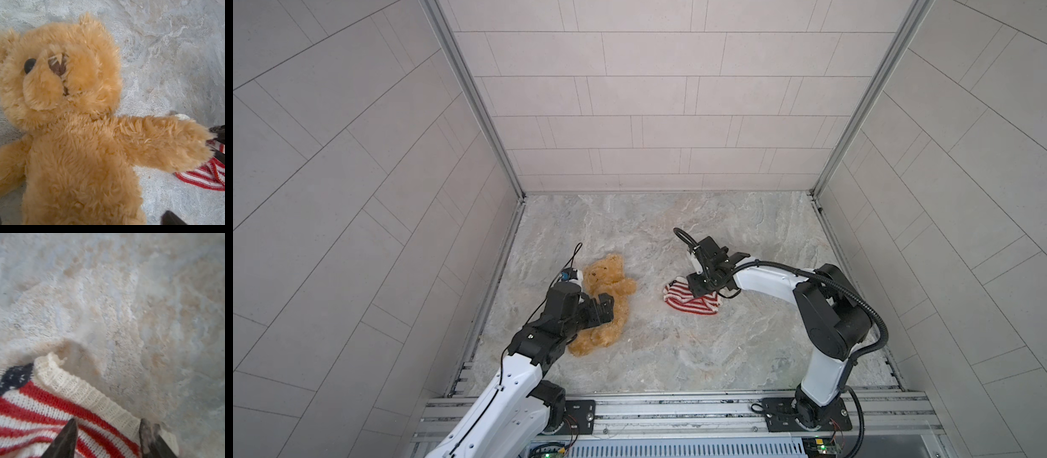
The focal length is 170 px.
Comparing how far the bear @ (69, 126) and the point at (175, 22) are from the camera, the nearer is the bear @ (69, 126).
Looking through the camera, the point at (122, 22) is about 33.0 cm away.
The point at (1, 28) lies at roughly 19.5 cm from the camera.
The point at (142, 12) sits 37.5 cm from the camera.
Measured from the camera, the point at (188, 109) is 37.0 cm away.
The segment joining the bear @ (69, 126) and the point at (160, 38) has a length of 32.5 cm.
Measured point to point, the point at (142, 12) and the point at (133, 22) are 4.3 cm apart.
